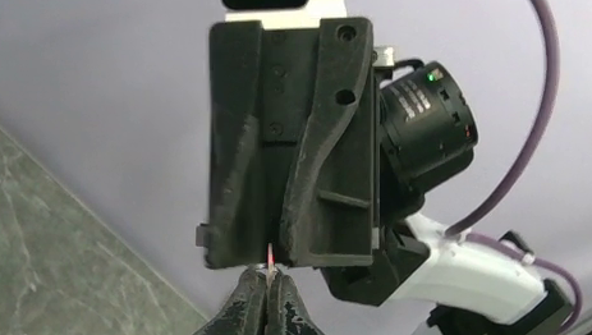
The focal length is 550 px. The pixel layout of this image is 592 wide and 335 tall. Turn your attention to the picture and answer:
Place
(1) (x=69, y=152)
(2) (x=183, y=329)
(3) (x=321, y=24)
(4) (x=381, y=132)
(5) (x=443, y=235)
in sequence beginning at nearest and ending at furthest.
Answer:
(3) (x=321, y=24) < (4) (x=381, y=132) < (5) (x=443, y=235) < (2) (x=183, y=329) < (1) (x=69, y=152)

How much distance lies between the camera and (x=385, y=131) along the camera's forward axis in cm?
30.2

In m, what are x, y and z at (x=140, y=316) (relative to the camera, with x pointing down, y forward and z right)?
(0.212, 0.767, -0.221)

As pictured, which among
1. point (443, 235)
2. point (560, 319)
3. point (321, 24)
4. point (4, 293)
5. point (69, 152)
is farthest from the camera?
point (69, 152)

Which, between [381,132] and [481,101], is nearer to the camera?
[381,132]

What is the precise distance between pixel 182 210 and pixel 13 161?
0.26 m

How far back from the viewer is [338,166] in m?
0.21

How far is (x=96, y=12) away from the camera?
0.83m

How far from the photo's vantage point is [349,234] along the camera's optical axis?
8.07 inches

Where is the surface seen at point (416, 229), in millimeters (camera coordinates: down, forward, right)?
(46, 401, 88)

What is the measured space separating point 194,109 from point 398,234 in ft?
1.75

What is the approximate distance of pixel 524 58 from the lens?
0.76 m

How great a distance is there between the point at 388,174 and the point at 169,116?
59.6 centimetres

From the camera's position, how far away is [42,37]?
0.85 metres

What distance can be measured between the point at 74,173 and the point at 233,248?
2.646 ft

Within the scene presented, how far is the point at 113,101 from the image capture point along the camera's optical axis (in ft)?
2.82

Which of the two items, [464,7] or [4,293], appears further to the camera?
[464,7]

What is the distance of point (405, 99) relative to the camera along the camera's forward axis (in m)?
0.31

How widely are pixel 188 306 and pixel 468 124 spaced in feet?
2.19

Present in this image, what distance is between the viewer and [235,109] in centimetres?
20.7

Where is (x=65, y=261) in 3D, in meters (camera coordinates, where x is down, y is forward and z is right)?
(0.128, 0.738, -0.312)

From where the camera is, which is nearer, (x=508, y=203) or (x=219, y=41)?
(x=219, y=41)

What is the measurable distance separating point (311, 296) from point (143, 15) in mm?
504
